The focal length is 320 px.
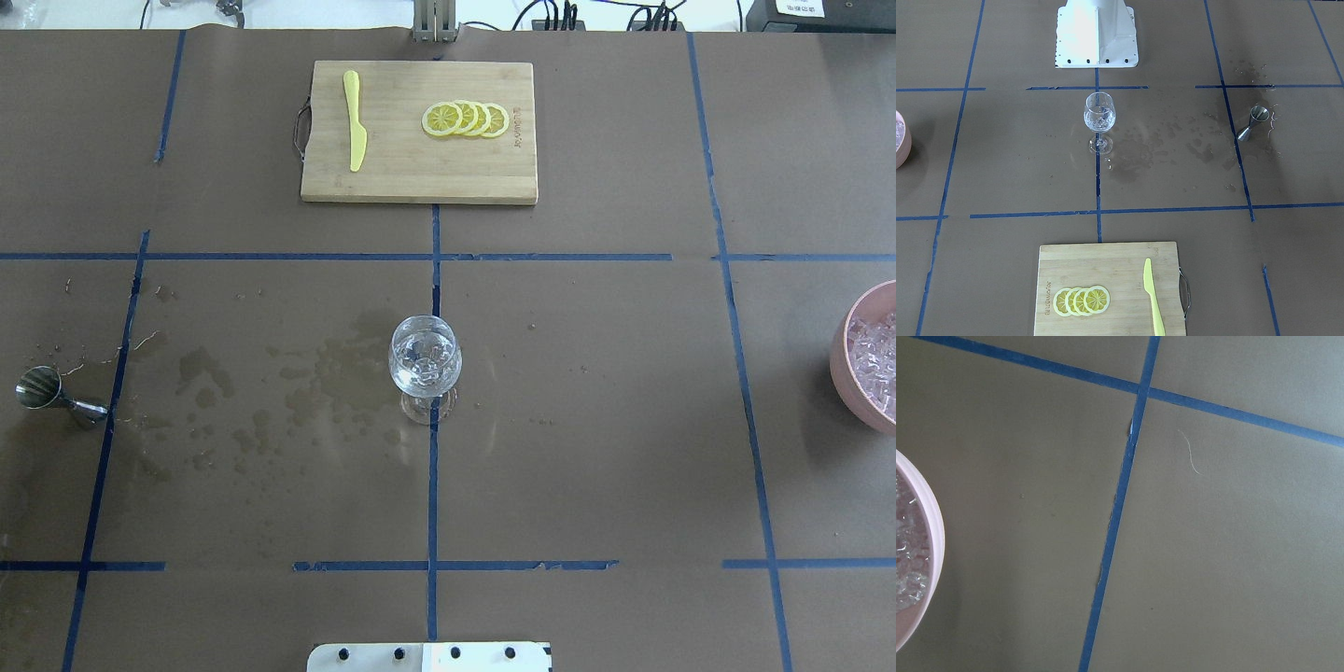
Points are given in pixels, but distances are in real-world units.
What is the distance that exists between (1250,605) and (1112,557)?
169mm

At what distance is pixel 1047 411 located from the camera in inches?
12.05

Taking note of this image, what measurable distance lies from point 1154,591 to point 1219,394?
216 millimetres

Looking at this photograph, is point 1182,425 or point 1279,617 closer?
point 1182,425

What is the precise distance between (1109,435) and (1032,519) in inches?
4.36

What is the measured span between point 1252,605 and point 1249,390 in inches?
9.23

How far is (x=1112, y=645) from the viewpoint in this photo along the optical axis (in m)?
0.35

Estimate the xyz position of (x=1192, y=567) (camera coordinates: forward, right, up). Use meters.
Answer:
(0.349, 0.077, -0.069)

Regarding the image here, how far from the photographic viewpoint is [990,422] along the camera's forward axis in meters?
0.30

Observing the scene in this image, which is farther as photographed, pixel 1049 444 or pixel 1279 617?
pixel 1279 617

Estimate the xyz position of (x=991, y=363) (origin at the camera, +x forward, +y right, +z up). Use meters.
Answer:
(0.293, -0.117, 0.127)

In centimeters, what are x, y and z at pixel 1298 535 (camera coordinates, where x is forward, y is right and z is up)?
(36.2, 19.9, -3.6)

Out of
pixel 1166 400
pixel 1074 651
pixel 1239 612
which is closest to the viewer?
pixel 1166 400

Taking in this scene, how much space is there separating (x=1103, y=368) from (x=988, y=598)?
0.824ft

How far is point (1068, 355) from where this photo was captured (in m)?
0.30

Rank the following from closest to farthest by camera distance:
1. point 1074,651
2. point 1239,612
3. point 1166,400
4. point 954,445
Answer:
1. point 954,445
2. point 1166,400
3. point 1074,651
4. point 1239,612

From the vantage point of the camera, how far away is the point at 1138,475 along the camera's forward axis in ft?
1.07

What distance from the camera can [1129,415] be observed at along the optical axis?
31.8cm

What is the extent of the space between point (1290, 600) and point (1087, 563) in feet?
0.78

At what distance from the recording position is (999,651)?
0.33 metres

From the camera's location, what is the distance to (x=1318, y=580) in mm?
374

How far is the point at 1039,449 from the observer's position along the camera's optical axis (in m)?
0.31

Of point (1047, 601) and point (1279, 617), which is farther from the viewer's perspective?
point (1279, 617)
